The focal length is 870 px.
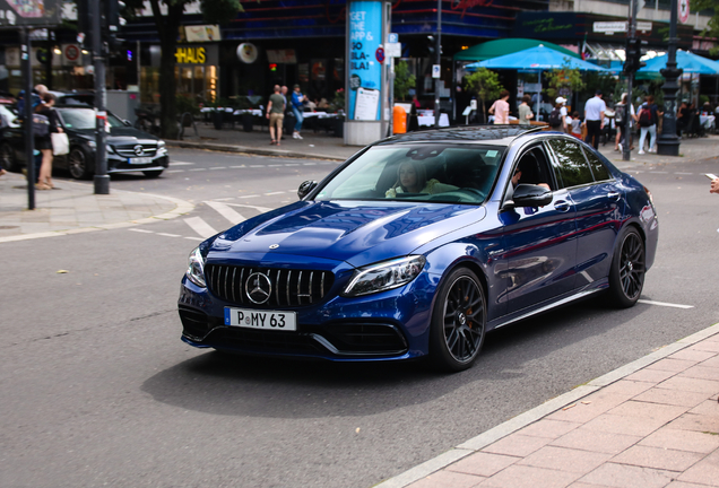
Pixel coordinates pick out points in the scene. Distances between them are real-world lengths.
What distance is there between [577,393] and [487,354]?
1.18 meters

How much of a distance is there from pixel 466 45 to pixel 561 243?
33474mm

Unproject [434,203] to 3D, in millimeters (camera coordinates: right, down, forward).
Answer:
(519, -277, 6027)

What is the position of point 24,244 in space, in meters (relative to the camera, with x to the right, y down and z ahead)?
(-4.28, 0.01, 11.14)

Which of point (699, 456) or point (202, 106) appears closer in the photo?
point (699, 456)

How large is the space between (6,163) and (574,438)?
19456mm

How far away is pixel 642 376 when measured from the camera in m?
5.23

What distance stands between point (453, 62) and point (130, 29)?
61.0 ft

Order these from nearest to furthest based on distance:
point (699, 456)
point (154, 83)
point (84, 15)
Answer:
1. point (699, 456)
2. point (84, 15)
3. point (154, 83)

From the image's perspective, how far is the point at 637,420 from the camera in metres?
4.46

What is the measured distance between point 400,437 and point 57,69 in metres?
52.1

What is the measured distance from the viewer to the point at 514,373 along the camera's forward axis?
555 cm

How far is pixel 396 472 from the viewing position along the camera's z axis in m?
3.94

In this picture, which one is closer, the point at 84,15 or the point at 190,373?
the point at 190,373

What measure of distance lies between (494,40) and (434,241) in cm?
3355

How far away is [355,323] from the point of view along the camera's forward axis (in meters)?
5.02

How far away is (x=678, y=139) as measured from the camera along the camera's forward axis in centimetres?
2877

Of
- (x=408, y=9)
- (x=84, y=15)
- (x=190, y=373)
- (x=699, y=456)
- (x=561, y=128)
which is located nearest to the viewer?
(x=699, y=456)

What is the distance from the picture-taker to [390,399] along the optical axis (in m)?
5.02

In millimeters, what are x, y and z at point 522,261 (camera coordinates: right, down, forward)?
(1132, 121, 6047)

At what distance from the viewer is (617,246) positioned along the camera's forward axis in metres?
7.27

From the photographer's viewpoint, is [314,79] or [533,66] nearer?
[533,66]

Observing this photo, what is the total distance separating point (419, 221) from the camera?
554cm
